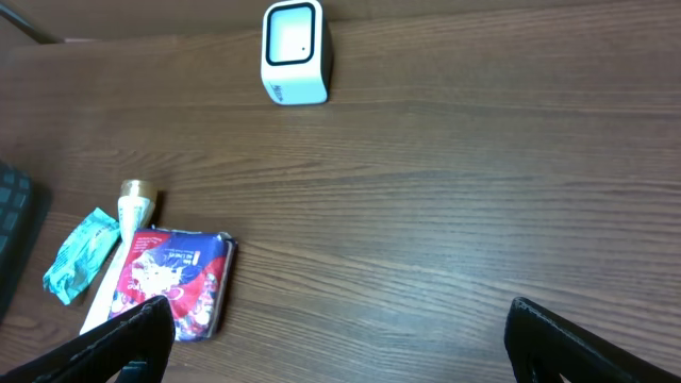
How far in the gripper's pointing direction does the small white box-shaped scanner lie beyond the fingertips?
Looking down the gripper's axis, the fingertips are behind the small white box-shaped scanner by 16.7 inches.
does the gripper need to shift left to line up with the small white box-shaped scanner
yep
In the wrist cam, what up/down offset separates the end effector's pointing axis from the small white box-shaped scanner?
To line the gripper up with the small white box-shaped scanner in its own frame, it must move 1.5 inches up.
